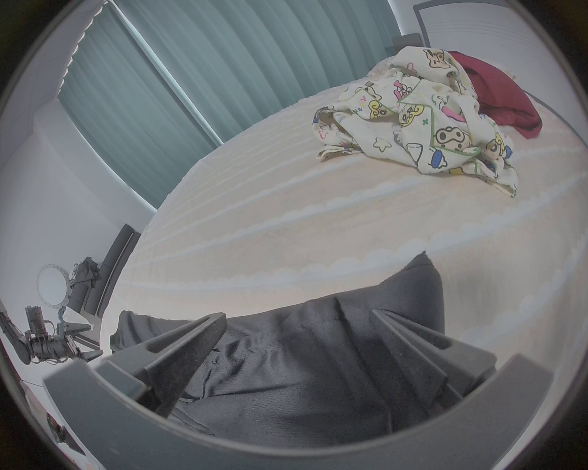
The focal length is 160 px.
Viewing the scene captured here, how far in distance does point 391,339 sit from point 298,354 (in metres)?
0.062

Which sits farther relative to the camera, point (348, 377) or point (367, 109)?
point (367, 109)

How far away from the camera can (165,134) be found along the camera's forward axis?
1160 millimetres

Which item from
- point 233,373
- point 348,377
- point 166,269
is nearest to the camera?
point 348,377

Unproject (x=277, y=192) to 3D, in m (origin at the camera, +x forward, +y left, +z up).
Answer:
(0.243, 0.026, 0.067)

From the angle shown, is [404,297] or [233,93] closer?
[404,297]

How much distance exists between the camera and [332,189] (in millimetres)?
189

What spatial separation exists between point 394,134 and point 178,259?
428 millimetres

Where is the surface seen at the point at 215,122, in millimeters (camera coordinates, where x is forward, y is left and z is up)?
(1138, 694, 998)

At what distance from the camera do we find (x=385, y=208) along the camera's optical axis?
140 mm

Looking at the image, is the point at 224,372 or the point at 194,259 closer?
the point at 224,372

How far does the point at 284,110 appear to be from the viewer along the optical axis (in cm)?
78.5

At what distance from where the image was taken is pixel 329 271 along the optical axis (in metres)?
0.132

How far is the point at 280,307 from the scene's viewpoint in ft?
0.435

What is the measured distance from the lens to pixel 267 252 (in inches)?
6.98

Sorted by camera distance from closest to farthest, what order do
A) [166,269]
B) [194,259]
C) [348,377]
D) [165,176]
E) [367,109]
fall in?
[348,377] → [367,109] → [194,259] → [166,269] → [165,176]

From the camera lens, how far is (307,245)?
0.519 feet

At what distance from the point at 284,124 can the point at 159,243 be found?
0.605 metres

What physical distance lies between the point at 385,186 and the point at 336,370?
0.563 ft

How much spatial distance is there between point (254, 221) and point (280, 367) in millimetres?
182

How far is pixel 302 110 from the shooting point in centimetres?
56.0

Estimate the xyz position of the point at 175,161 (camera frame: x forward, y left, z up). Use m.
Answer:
(1.407, 1.316, 0.820)

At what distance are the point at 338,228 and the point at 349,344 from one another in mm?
102
